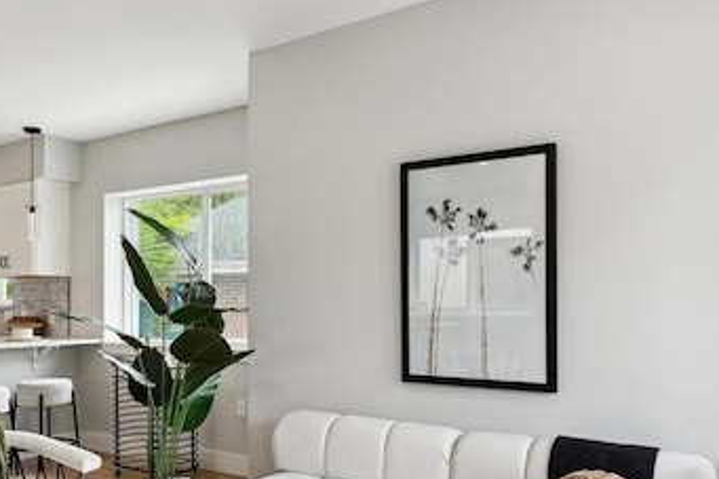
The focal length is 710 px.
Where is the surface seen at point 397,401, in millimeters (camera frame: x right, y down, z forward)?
(177, 768, 3276)

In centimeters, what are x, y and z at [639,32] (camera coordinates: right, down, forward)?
(107, -78, 285)

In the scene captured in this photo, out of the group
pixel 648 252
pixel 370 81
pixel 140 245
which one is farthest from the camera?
pixel 140 245

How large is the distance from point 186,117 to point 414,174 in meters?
2.57

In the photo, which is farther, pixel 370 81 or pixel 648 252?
pixel 370 81

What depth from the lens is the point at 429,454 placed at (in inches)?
113

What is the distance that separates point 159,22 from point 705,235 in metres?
2.64

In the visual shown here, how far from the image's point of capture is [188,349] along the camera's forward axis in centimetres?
332

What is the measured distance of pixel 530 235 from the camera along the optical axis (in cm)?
297

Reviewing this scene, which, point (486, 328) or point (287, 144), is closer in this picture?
point (486, 328)

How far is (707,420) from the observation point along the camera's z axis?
2.58 metres

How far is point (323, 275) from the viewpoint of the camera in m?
3.57

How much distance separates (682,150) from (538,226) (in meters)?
0.58

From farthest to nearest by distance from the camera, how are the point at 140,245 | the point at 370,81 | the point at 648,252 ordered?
1. the point at 140,245
2. the point at 370,81
3. the point at 648,252

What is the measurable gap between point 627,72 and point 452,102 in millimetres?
739

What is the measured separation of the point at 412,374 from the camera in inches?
127

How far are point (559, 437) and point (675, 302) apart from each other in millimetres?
660

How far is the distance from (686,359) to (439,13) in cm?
182

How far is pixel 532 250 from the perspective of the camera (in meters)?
2.95

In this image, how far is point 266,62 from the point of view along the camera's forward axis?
3894 millimetres

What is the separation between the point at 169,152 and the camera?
17.7 ft

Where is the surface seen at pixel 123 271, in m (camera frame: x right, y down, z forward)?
(-1.96, 0.27, 5.76)

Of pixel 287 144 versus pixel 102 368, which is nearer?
pixel 287 144
